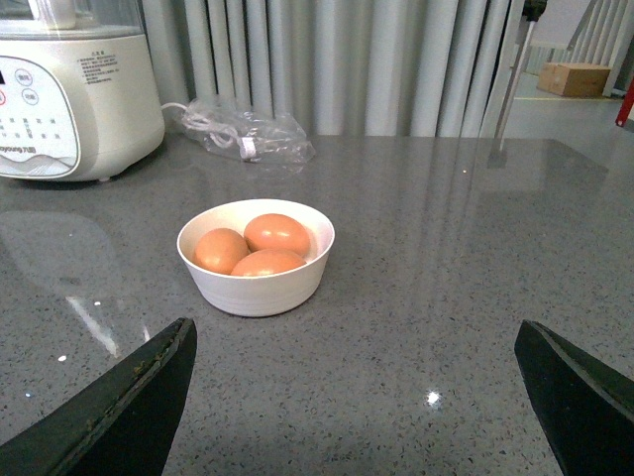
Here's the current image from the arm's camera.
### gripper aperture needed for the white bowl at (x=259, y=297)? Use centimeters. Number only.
10.7

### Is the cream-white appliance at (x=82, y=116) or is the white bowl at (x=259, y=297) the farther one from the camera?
cream-white appliance

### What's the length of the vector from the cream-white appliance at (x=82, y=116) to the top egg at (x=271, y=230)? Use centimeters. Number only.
28.4

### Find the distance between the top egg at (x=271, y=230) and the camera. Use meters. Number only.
0.328

